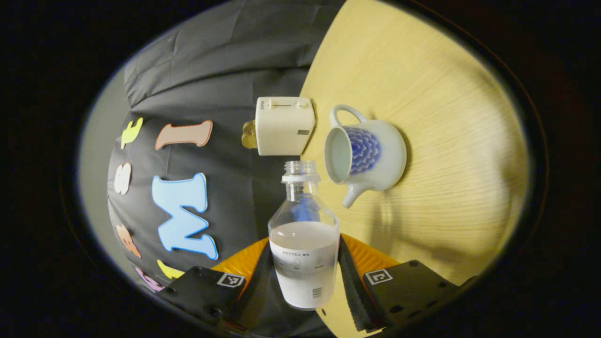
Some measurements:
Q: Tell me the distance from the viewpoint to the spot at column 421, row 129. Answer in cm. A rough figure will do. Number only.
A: 10
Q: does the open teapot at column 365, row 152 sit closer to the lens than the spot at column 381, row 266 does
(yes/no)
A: no
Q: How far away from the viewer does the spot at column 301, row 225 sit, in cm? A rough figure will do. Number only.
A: 11
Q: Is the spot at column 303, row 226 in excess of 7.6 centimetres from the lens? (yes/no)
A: yes
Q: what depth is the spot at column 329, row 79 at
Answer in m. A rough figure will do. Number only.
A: 0.27
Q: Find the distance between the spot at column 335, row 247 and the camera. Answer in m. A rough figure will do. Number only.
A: 0.11
